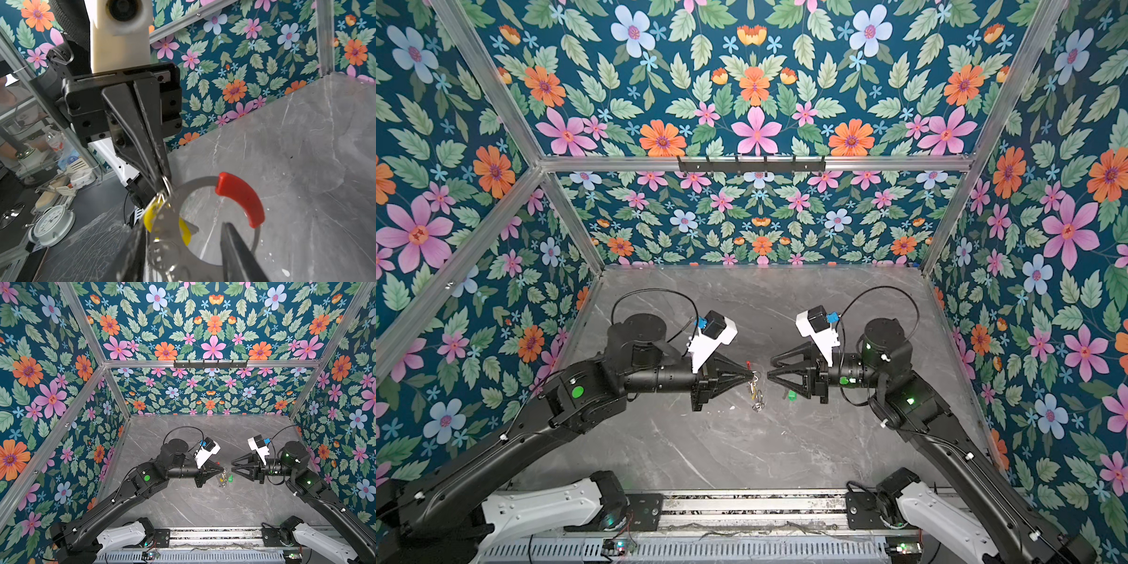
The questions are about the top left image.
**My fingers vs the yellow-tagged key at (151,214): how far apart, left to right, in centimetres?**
left: 1.8 cm

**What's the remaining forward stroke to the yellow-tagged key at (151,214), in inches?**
1.0 in

